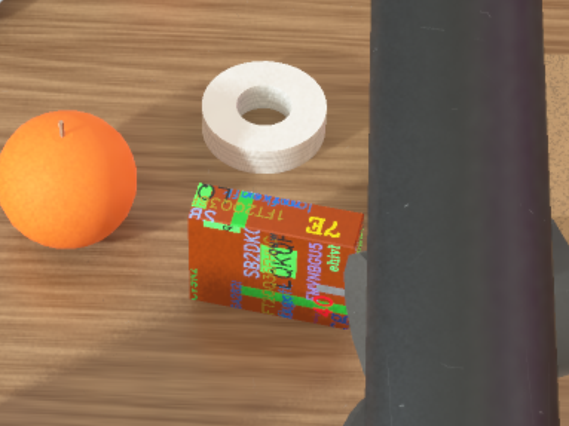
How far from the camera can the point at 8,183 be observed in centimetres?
95.1

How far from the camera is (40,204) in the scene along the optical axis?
0.942 m

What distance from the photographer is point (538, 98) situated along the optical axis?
0.582m

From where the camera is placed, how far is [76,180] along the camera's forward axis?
940 mm

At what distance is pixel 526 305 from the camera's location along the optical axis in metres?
0.536

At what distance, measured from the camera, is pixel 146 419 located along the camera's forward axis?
918mm

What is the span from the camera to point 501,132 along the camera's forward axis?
562mm

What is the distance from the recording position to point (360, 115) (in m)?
1.060

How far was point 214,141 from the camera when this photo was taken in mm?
1027

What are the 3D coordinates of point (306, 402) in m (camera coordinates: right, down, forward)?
(0.011, 0.097, 0.927)
